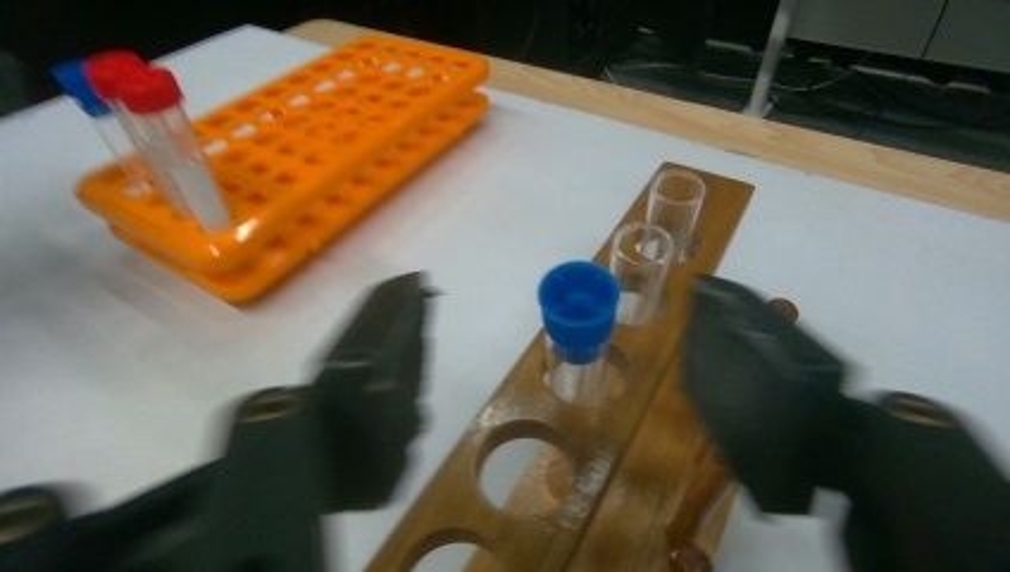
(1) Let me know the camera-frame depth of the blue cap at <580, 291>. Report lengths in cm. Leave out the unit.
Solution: 11
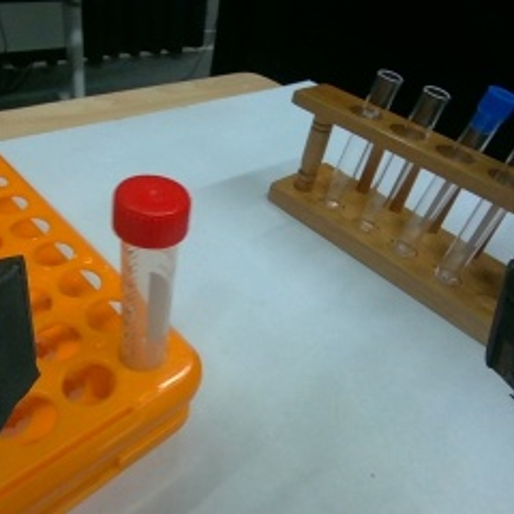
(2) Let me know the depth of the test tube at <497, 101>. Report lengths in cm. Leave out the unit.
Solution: 23
